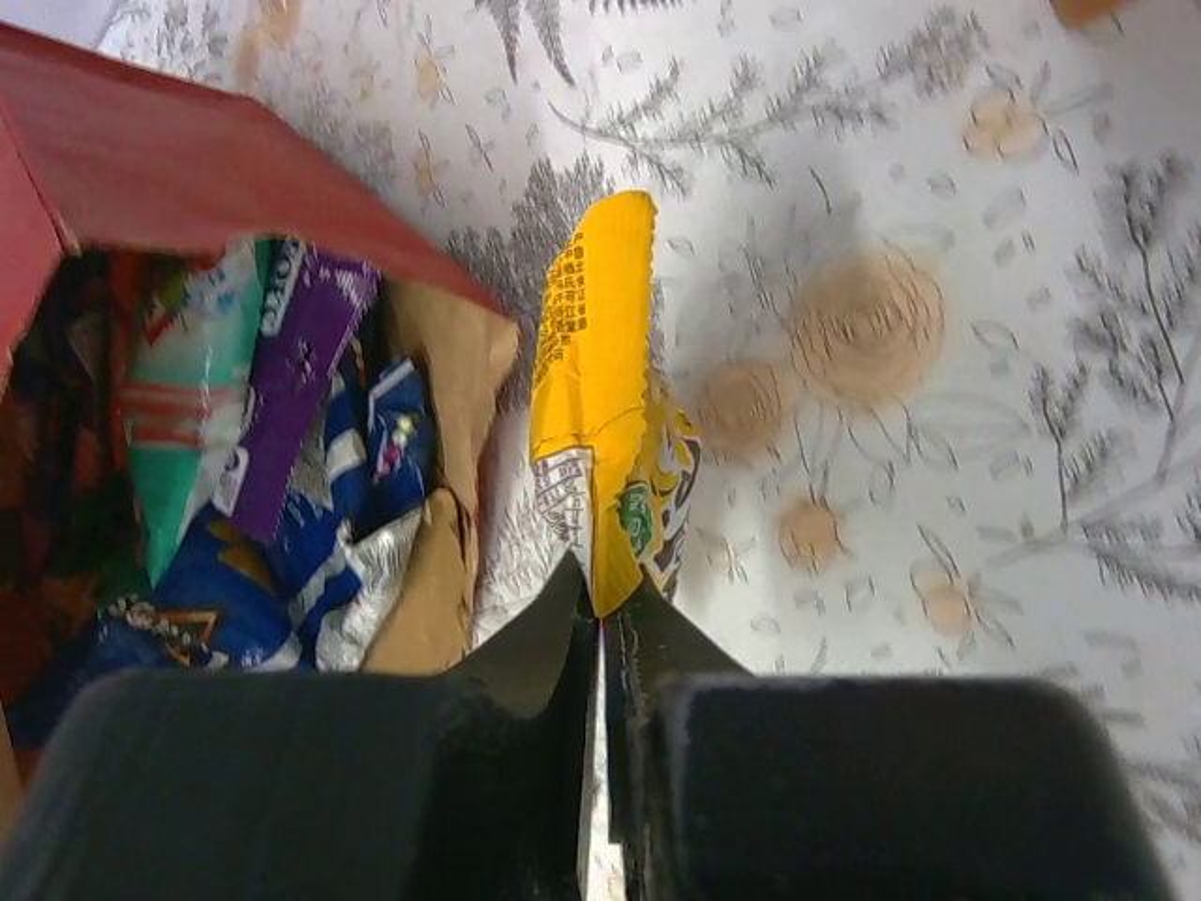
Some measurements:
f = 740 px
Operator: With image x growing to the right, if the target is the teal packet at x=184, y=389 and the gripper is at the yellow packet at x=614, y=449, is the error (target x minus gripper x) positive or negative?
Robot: Negative.
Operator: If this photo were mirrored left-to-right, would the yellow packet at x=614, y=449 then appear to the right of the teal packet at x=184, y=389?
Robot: No.
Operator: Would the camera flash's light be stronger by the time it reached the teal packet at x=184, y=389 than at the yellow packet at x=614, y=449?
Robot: No.
